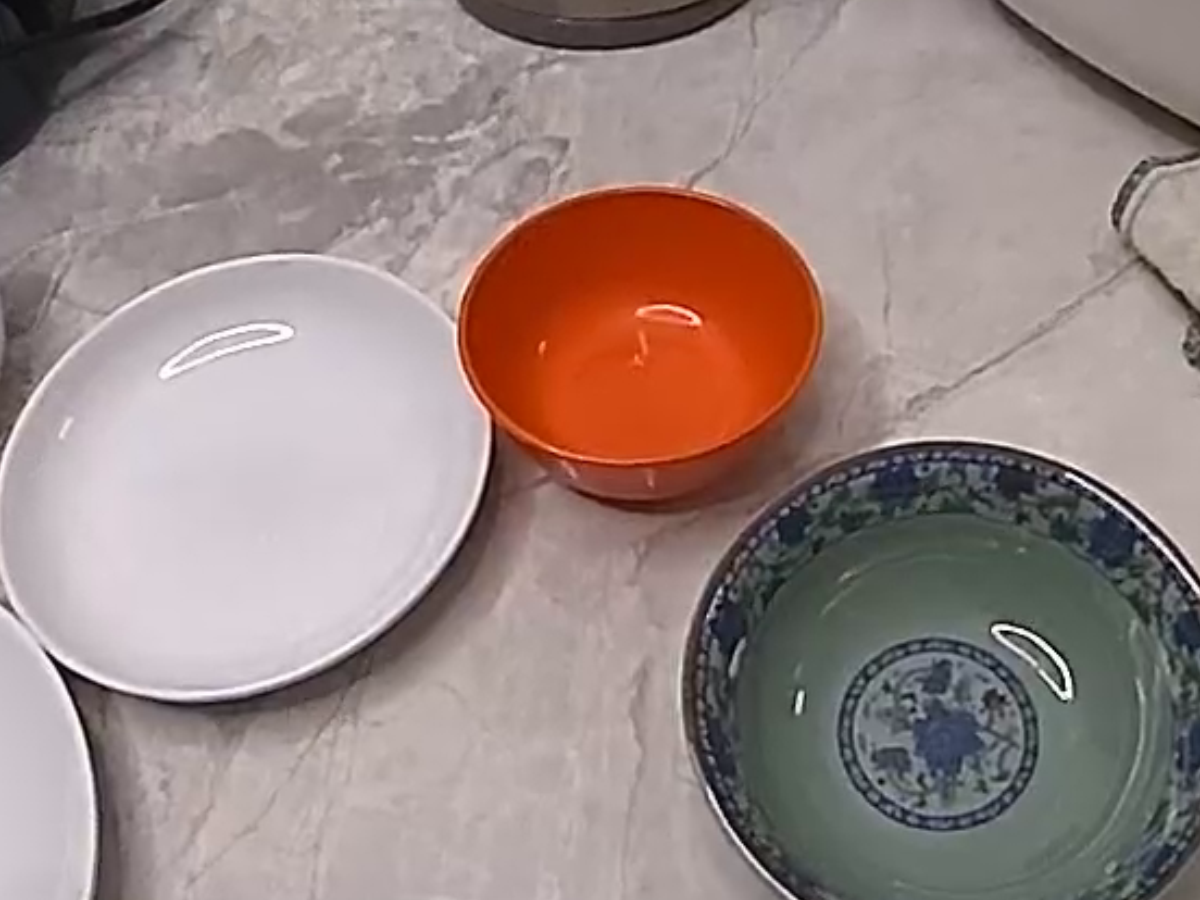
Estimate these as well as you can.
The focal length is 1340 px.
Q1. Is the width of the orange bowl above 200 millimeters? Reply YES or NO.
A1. NO

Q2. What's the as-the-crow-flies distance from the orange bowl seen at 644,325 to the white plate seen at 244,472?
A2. It comes to 152 millimeters.

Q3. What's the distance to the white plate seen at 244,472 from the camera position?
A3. Roughly 467 millimeters.

